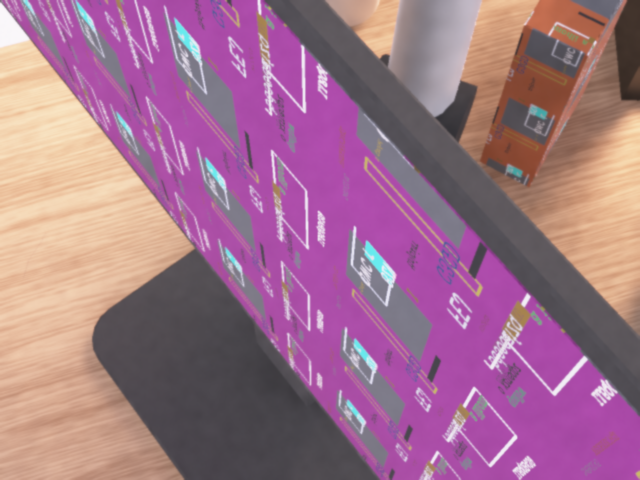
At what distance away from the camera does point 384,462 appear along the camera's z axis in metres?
0.488

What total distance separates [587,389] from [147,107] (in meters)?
0.279

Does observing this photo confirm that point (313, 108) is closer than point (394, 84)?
No

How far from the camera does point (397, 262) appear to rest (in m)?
0.280

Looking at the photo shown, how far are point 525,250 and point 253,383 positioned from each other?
0.480 m

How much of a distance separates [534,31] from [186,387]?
0.315m

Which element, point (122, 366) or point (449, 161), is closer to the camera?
point (449, 161)

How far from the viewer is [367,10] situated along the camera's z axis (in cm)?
77.8

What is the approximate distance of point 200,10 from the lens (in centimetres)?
29.2

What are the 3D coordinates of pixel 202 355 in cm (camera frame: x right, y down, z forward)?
(-7.8, 7.7, 68.0)

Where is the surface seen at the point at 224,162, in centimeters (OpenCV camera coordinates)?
(-3.6, -2.9, 38.5)

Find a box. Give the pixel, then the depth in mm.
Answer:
(547, 82), 620 mm

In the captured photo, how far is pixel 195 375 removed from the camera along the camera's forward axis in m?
0.675

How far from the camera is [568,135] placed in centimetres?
75.5

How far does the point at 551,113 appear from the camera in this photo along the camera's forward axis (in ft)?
2.116

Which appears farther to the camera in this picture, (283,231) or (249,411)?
(249,411)

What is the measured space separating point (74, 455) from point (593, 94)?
456 mm

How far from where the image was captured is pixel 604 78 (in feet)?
2.540
